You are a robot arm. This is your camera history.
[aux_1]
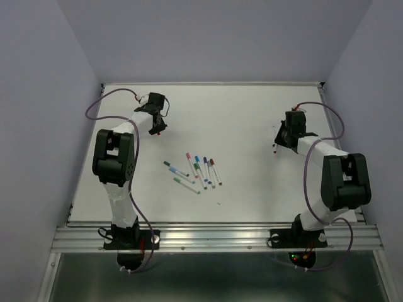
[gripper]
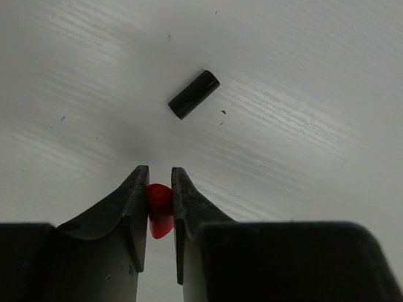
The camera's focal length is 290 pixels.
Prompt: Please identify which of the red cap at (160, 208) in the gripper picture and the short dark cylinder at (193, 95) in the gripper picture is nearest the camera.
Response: The red cap

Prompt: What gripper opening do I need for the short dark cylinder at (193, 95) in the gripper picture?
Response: 1.2 cm

